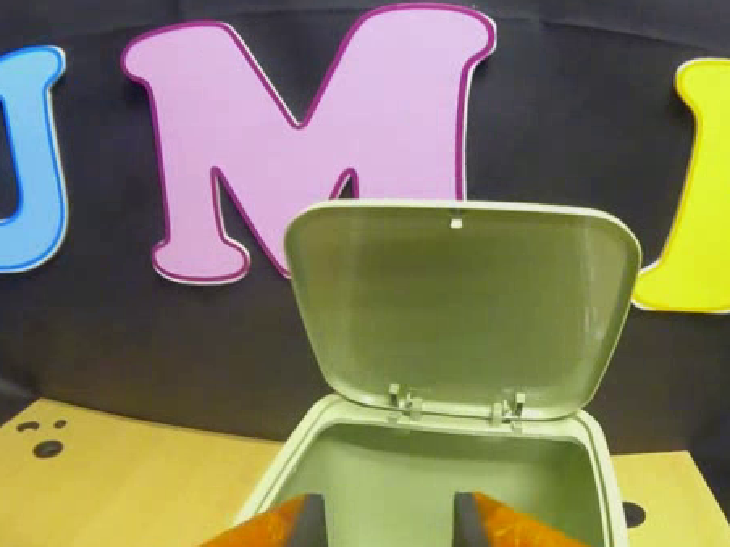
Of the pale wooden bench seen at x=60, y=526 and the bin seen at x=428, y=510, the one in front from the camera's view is the bin.
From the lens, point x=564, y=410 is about 337 mm away.
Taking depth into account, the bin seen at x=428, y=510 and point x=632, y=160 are 398 mm apart.
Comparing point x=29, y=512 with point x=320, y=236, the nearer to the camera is point x=320, y=236.
